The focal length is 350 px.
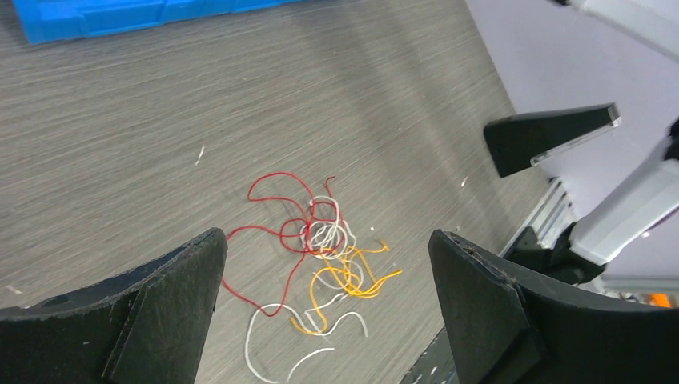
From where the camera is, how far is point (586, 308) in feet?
0.20

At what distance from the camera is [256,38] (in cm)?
43.8

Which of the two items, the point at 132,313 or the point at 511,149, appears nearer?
the point at 132,313

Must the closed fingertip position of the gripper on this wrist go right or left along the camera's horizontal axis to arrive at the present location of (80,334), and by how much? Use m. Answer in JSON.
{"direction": "left", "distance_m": 0.043}

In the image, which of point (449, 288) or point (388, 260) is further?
point (388, 260)

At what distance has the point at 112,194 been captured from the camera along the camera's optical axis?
319 millimetres

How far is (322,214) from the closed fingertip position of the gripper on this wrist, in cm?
29.2

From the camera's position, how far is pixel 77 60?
1.061 ft

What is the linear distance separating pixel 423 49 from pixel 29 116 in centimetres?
57.3

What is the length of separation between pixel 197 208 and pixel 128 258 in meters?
0.08

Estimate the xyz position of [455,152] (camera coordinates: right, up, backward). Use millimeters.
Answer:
(208, 73, -622)

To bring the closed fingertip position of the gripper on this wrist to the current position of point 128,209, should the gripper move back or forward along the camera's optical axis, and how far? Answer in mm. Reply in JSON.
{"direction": "forward", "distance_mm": 174}

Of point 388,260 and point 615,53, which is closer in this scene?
point 388,260

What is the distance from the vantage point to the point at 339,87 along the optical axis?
498 millimetres

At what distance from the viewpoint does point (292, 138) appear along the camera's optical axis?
43.8 cm

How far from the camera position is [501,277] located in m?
0.09

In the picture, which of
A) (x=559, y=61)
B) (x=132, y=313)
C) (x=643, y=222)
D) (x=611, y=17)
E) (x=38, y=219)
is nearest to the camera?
(x=132, y=313)

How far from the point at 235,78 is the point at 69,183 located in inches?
8.04

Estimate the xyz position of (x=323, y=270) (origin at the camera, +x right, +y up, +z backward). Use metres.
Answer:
(-0.020, -0.096, -0.425)

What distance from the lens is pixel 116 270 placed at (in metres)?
0.31

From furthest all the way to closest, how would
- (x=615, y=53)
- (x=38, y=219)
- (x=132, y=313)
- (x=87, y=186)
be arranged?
(x=615, y=53), (x=87, y=186), (x=38, y=219), (x=132, y=313)

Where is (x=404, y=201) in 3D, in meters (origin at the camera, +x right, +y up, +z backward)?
(0.099, -0.013, -0.528)

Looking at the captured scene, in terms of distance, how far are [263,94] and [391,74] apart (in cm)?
23.7

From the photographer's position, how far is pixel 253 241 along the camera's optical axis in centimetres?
38.5

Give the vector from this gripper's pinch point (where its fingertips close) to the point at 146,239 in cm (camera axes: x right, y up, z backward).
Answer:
(-18.0, -2.6, -17.8)

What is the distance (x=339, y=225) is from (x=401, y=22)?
39.1 cm

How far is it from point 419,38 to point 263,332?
554 millimetres
